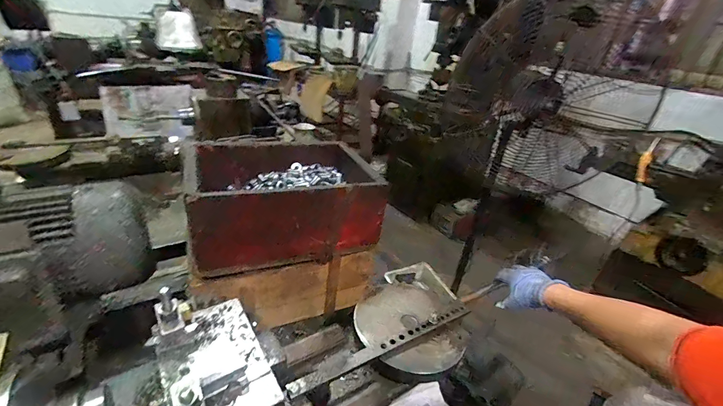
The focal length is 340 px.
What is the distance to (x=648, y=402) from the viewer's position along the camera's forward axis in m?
0.719

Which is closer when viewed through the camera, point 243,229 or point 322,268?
point 243,229

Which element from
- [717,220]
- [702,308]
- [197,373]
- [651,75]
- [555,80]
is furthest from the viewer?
[651,75]

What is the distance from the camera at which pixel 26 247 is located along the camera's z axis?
48.2 cm

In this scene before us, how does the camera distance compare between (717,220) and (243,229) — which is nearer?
(243,229)

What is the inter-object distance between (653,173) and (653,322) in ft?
4.785

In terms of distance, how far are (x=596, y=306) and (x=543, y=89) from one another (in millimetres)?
964

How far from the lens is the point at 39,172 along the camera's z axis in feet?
3.221

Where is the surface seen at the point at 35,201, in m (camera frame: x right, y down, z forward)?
(-0.496, -0.002, 0.516)

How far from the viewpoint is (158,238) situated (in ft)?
3.554

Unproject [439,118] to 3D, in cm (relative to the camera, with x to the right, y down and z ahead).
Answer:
(54.7, -59.3, 238.4)

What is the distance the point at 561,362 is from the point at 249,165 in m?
1.678

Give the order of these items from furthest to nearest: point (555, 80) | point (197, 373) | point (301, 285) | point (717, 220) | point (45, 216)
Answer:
point (717, 220), point (555, 80), point (301, 285), point (45, 216), point (197, 373)

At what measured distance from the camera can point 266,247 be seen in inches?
23.94

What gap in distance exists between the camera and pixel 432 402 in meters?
0.586

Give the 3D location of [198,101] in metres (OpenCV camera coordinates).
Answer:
(-0.562, -0.350, 1.166)

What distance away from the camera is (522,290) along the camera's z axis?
0.648m

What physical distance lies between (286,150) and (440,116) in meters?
1.808

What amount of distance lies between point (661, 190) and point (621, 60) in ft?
3.263

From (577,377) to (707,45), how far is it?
2.048 meters

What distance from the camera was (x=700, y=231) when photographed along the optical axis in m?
1.396

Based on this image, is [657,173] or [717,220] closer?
[717,220]

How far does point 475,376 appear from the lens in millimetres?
681
